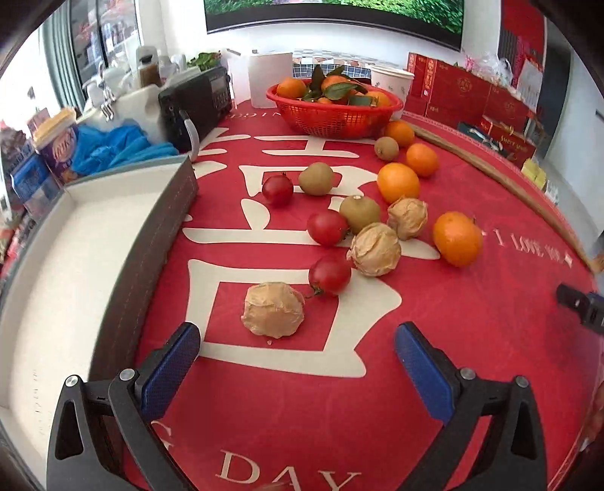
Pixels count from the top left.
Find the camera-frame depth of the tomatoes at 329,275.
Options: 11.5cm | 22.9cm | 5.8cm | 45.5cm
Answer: 11.5cm
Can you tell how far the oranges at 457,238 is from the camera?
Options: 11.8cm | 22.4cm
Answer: 11.8cm
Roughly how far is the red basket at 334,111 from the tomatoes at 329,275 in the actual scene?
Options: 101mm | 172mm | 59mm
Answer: 172mm
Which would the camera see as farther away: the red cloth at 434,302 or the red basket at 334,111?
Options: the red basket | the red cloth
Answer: the red basket
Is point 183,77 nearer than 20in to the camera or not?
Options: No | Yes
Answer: Yes
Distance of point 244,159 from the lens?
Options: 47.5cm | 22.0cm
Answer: 22.0cm
